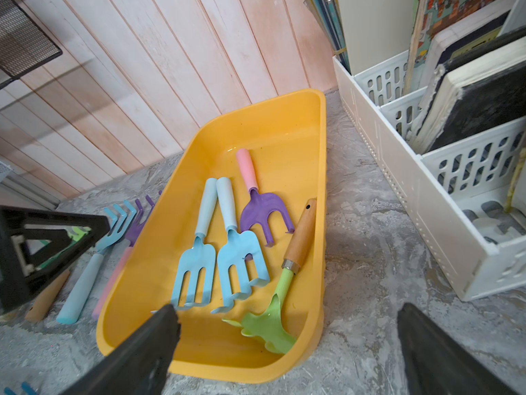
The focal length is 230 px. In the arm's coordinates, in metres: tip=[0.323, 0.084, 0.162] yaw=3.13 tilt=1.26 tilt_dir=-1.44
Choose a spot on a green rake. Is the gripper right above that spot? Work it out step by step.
Green rake: pixel (269, 325)
Where the gripper would land: (360, 372)
Offset right in the image: about -0.079 m
Offset up in the image: about 0.036 m
Image right, in the arm's axes = (cos(yaw), sin(yaw)) = (cos(3.13), sin(3.13)) = (-1.000, 0.012)
Image up, in the arm's axes = (-sin(yaw), cos(yaw)) = (-0.012, -1.000)
Move = offset right * image right + offset up * image up = -0.079 * (-1.000, 0.012) + 0.036 * (-0.012, -1.000) = (0.079, -0.037) m
Goal = tip + move = (0.323, 0.084) + (0.079, -0.037) = (0.402, 0.047) m
Distance to move = sqrt(0.079^2 + (-0.037)^2) = 0.087 m
Lined up (within 0.02 m)? 0.087 >= 0.02, so no
